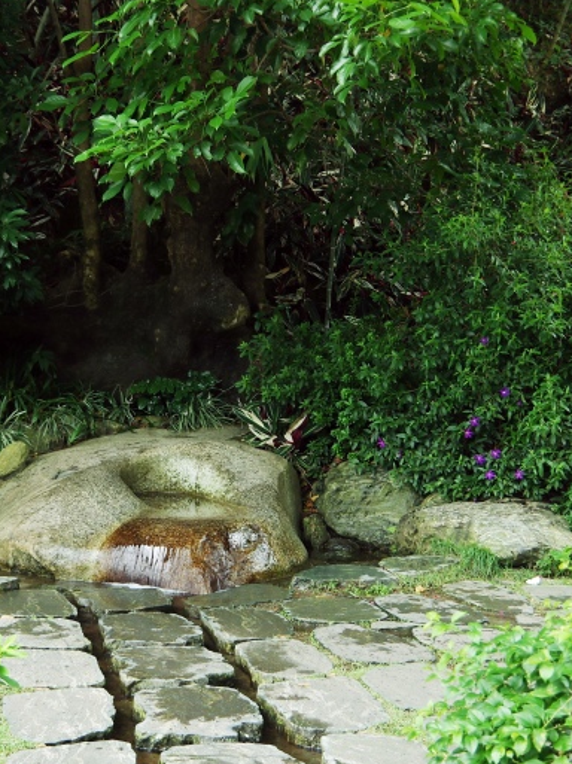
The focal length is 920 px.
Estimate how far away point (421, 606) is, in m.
3.945
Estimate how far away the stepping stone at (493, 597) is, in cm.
401.2
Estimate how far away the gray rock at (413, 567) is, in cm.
459.0
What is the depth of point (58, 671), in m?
3.182
